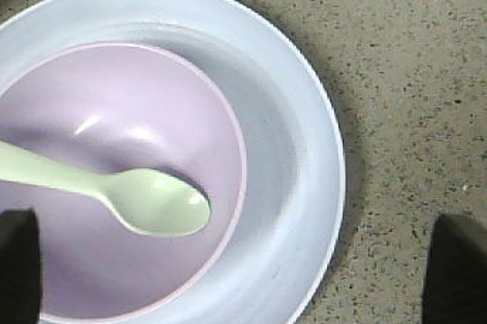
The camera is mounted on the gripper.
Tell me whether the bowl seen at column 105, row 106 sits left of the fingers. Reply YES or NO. YES
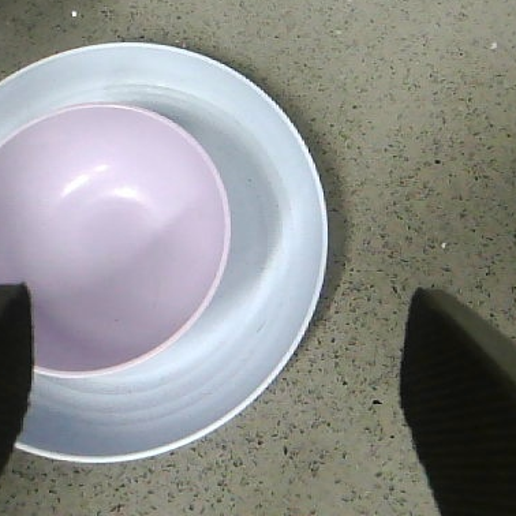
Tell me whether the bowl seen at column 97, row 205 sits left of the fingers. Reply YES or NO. YES
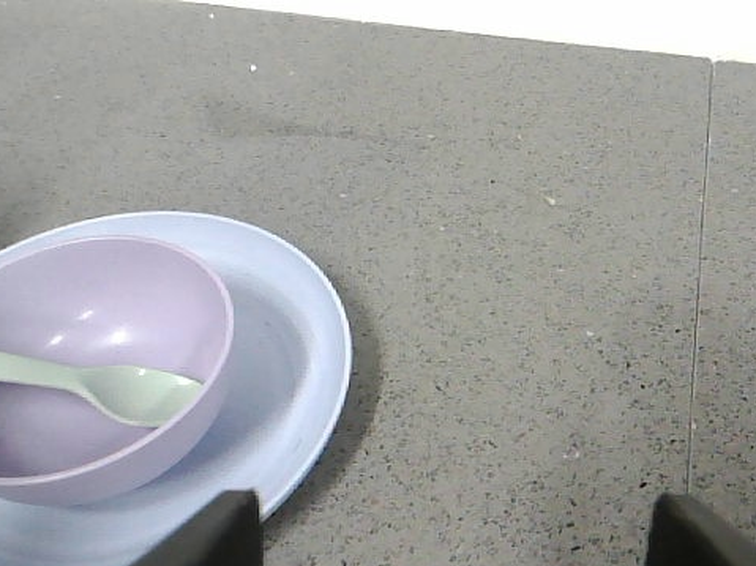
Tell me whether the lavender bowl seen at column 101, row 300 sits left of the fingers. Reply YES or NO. YES
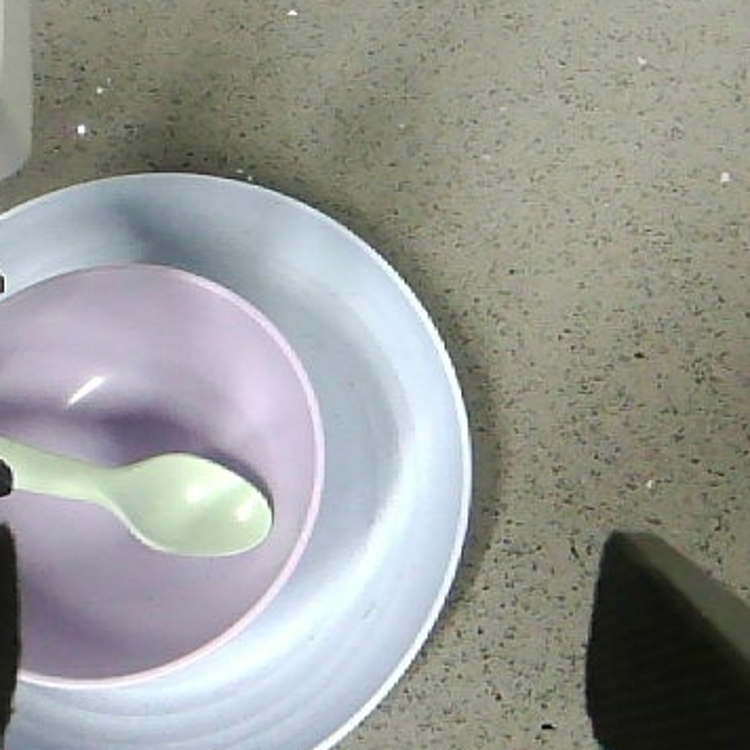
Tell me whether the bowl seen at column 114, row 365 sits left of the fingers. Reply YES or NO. YES
